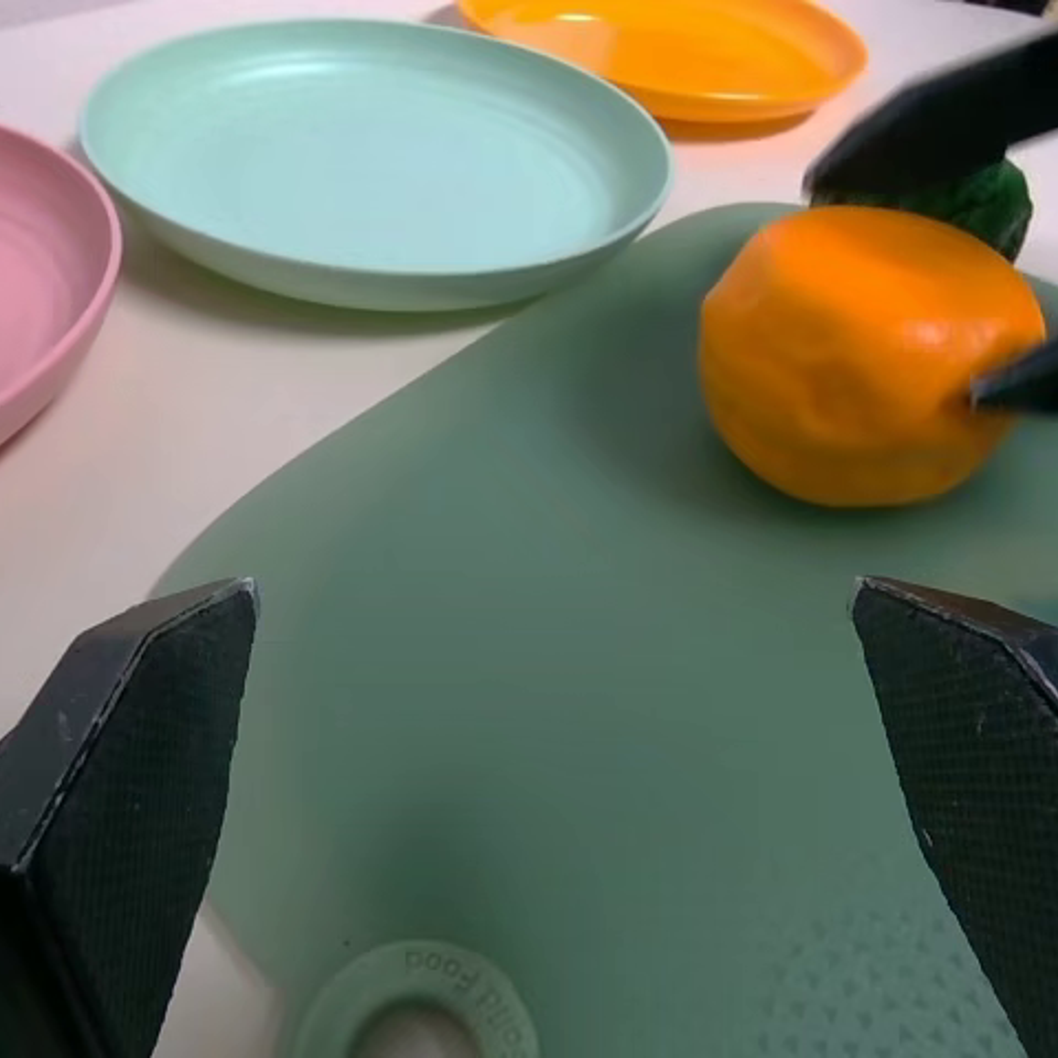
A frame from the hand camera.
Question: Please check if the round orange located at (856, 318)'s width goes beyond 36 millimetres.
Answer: yes

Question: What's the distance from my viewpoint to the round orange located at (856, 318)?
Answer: approx. 176 millimetres

